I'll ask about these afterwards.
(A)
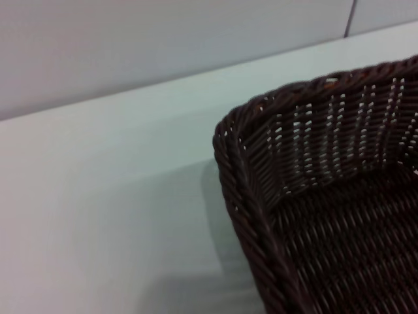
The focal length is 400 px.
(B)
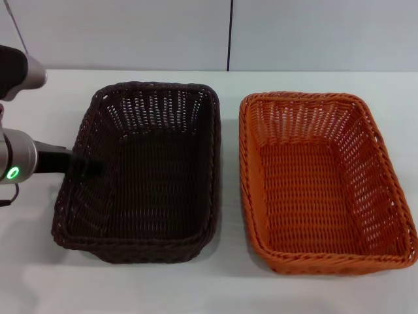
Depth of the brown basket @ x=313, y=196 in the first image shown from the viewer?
From where the picture was taken, the brown basket @ x=313, y=196 in the first image shown is about 0.352 m away.

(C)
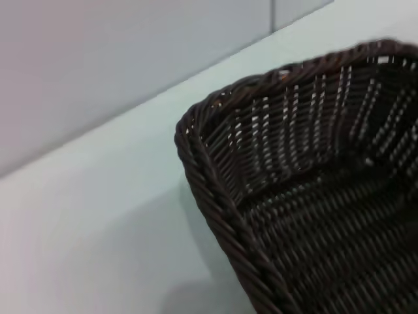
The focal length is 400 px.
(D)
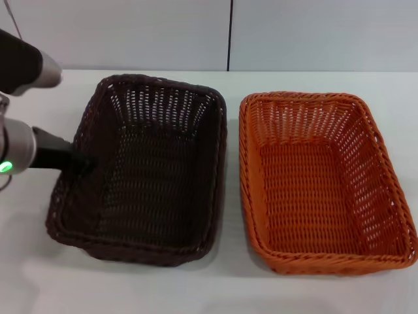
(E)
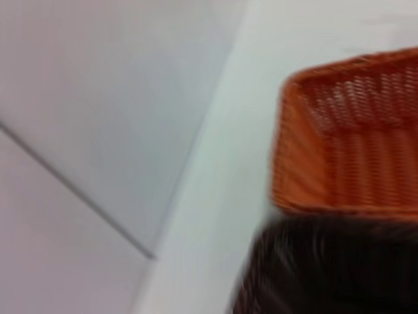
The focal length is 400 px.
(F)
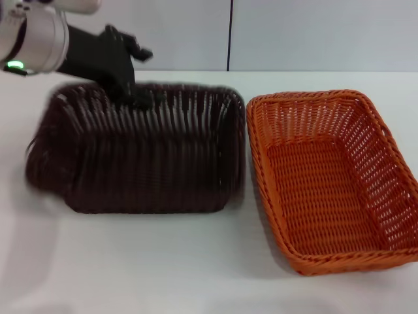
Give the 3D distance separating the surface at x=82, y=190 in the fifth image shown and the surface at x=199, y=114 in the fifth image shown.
The direct distance between the surface at x=82, y=190 in the fifth image shown and the surface at x=199, y=114 in the fifth image shown works out to 0.250 m.

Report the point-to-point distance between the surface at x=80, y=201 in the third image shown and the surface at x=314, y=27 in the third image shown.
The straight-line distance between the surface at x=80, y=201 in the third image shown and the surface at x=314, y=27 in the third image shown is 0.341 m.

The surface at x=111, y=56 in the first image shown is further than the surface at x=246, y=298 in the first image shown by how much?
Taking the surface at x=246, y=298 in the first image shown as the reference, the surface at x=111, y=56 in the first image shown is farther away by 0.111 m.

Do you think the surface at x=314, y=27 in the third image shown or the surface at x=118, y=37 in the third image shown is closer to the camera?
Of the surface at x=314, y=27 in the third image shown and the surface at x=118, y=37 in the third image shown, the camera is closer to the surface at x=118, y=37 in the third image shown.

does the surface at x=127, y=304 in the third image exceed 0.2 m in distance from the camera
Yes.

